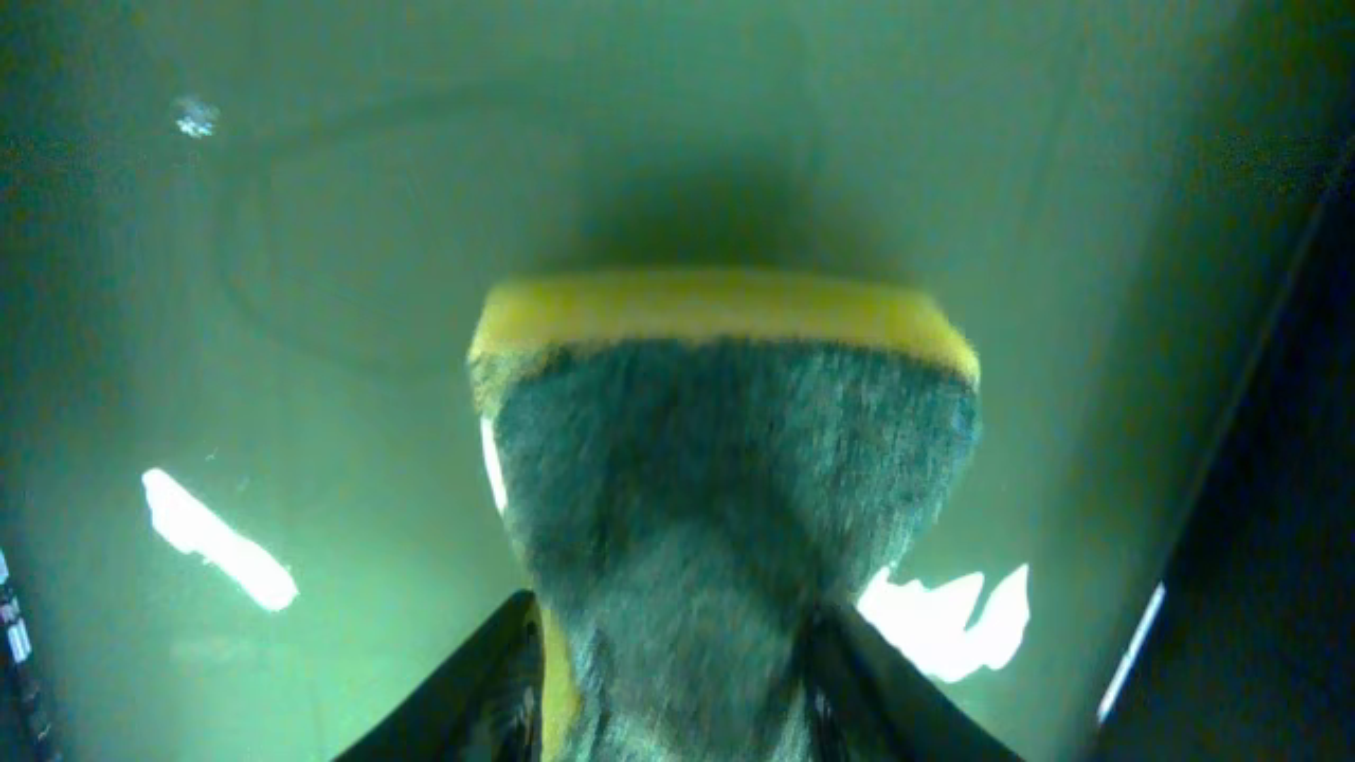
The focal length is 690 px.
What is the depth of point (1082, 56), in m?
0.082
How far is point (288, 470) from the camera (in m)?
0.102
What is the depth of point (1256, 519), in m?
0.093
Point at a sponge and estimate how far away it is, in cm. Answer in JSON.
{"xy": [727, 409], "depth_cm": 7.1}
